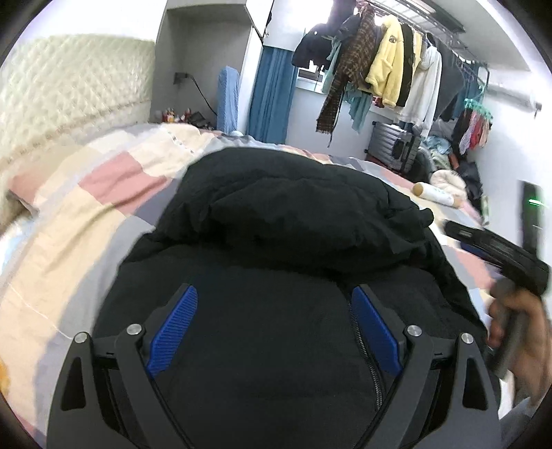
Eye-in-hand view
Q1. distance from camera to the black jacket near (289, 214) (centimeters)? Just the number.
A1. 23.5

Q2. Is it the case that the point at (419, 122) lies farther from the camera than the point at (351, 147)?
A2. no

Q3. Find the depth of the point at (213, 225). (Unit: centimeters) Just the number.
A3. 24.6

